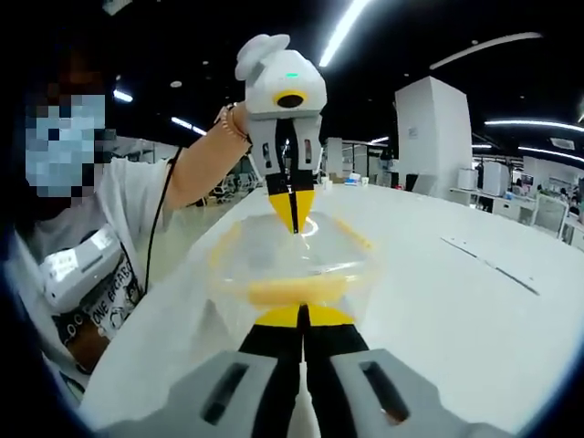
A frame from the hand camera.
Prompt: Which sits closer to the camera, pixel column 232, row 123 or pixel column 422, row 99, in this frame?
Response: Pixel column 232, row 123

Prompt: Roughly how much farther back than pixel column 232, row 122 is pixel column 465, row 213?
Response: Roughly 38.8 centimetres

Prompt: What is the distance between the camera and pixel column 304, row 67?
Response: Roughly 12.4 centimetres

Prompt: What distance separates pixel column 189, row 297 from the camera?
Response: Roughly 20.5 centimetres

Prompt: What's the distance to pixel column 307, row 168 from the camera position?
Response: Roughly 19.8 centimetres

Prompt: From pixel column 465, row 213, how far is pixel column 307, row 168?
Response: Roughly 80.9 centimetres

